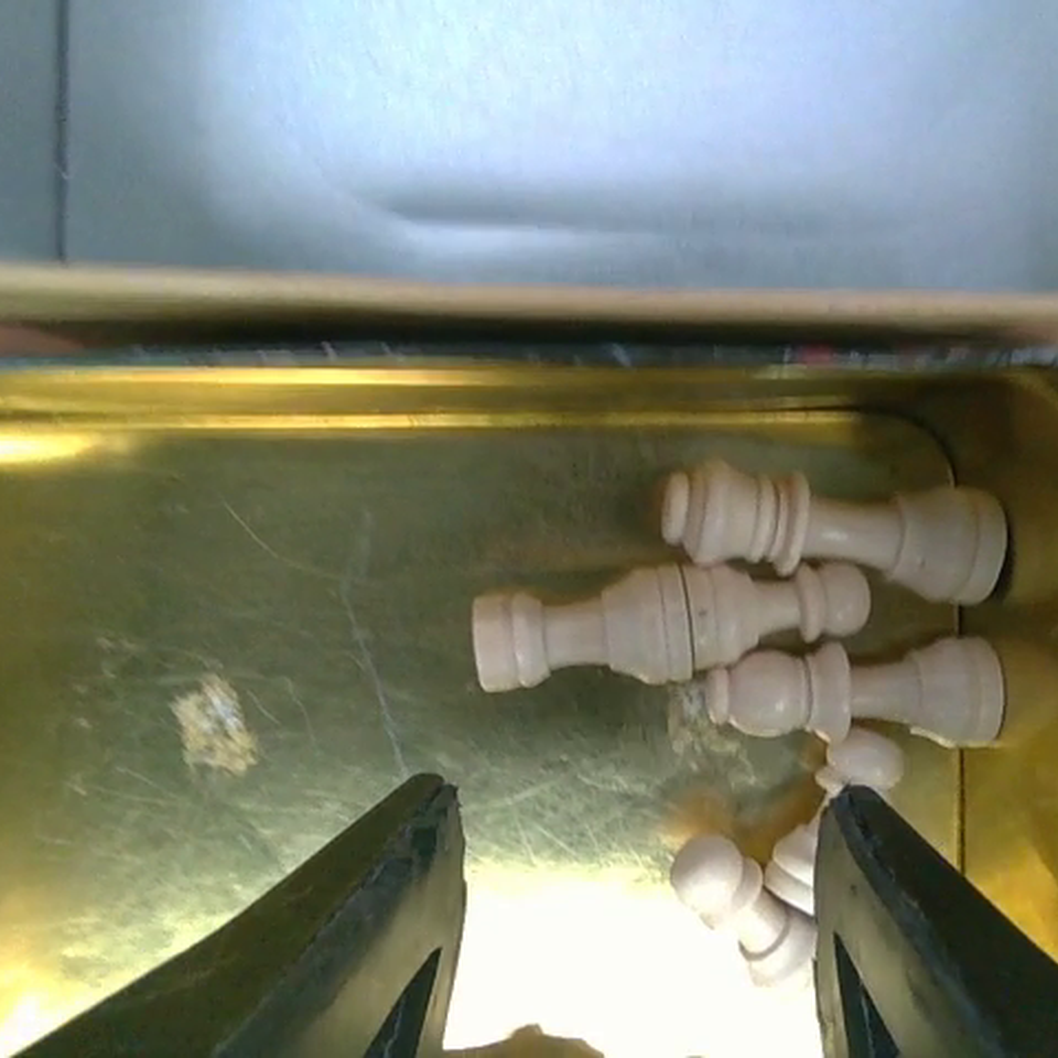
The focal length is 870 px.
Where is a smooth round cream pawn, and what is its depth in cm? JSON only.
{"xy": [715, 880], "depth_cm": 13.2}
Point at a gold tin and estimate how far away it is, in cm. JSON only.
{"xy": [181, 545], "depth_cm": 13.4}
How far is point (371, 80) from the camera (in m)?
0.14
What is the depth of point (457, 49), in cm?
13.9
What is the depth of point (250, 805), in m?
0.13
